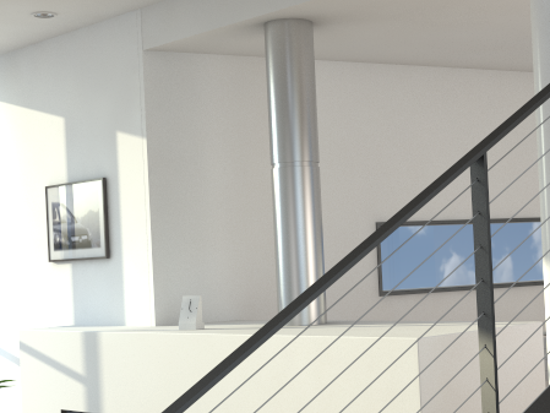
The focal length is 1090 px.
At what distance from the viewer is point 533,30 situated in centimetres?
324

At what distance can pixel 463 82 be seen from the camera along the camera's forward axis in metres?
6.26

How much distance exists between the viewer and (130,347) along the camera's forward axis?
16.4ft

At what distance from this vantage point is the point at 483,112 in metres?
6.30

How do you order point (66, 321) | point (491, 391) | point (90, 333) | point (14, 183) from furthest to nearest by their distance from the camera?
1. point (14, 183)
2. point (66, 321)
3. point (90, 333)
4. point (491, 391)

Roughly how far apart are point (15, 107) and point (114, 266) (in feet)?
4.34

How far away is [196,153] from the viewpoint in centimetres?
553

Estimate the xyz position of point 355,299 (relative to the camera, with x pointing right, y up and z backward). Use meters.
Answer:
(0.44, -0.51, -5.86)

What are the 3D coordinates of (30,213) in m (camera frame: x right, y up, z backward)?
(-1.37, -0.05, -6.27)

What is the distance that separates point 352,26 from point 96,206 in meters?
1.67

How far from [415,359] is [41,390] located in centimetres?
254

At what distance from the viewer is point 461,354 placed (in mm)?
3838

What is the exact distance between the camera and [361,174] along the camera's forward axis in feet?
19.4

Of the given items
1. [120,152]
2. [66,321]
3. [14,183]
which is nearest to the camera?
[120,152]

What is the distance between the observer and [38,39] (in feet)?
20.1

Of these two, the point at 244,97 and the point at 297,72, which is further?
the point at 244,97

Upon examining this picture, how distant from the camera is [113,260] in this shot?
5649 mm

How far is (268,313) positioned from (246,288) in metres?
0.18

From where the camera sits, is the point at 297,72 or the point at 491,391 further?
the point at 297,72

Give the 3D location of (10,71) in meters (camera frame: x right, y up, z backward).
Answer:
(-1.51, 0.77, -6.43)

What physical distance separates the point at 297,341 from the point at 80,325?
2.07 m

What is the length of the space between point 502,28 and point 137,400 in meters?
2.45
